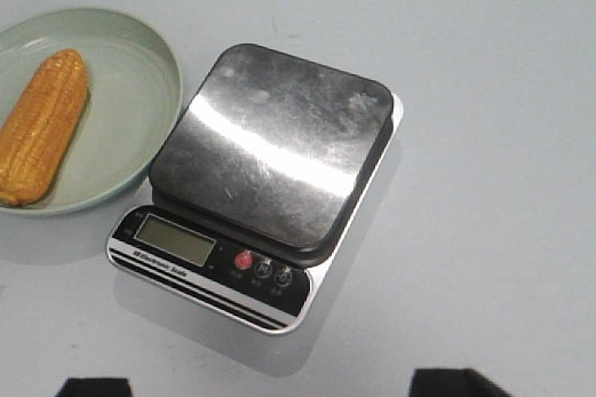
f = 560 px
Question: After the wrist spins the camera 180 degrees about its viewing axis, where does the plate seen at column 135, row 77 appear, left or right?
Answer: right

Question: If this photo were printed and then turned round through a full circle, which side would the corn be on, right or left?
Answer: left

